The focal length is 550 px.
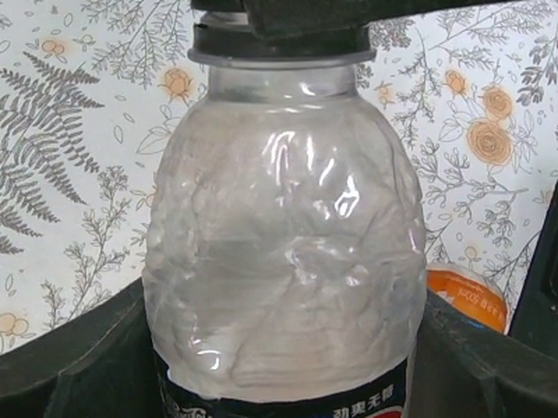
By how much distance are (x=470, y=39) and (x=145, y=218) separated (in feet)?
1.021

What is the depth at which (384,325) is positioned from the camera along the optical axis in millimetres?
92

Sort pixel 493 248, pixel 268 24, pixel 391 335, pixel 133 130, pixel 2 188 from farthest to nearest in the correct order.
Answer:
pixel 493 248
pixel 133 130
pixel 2 188
pixel 391 335
pixel 268 24

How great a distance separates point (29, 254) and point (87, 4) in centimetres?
17.7

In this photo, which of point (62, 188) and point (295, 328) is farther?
point (62, 188)

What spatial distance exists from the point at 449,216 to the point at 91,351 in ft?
1.109

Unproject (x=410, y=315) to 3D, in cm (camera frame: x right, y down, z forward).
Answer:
(2.4, 1.9, 9.7)

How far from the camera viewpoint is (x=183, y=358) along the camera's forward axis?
93 millimetres

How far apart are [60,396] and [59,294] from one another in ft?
0.825

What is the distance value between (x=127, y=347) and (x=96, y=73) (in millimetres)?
297

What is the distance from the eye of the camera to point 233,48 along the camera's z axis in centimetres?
8.4

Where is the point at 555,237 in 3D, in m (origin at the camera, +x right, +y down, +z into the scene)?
(0.208, 0.022, 0.405)

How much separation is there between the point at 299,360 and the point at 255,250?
1.9 centimetres

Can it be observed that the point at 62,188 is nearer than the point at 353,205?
No

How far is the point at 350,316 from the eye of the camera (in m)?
0.088

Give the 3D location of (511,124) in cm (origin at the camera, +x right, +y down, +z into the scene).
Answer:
(18.7, -6.8, 43.6)

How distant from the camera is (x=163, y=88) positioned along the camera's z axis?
36.5 cm

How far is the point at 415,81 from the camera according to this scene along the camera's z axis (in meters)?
0.425

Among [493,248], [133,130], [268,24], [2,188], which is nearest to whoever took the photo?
[268,24]

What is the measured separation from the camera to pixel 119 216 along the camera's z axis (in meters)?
0.327

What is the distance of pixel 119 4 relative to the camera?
0.379 metres

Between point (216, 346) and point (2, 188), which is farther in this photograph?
point (2, 188)

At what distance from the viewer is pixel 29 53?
0.350 meters
